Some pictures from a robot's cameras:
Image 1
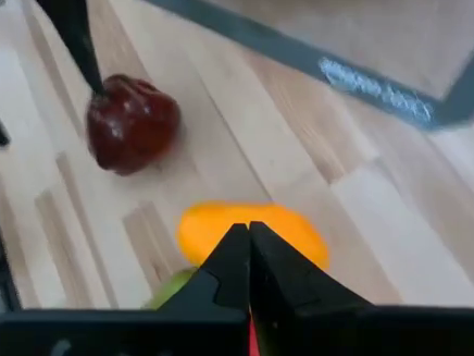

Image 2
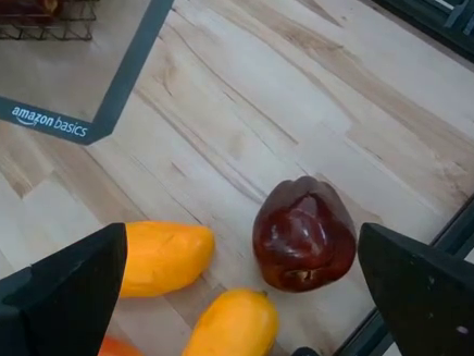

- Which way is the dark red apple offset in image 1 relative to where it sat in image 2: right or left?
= left
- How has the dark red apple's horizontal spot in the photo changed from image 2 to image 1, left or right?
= left
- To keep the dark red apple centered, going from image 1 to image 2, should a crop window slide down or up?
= down
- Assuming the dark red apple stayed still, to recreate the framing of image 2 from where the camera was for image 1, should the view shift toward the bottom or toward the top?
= toward the top
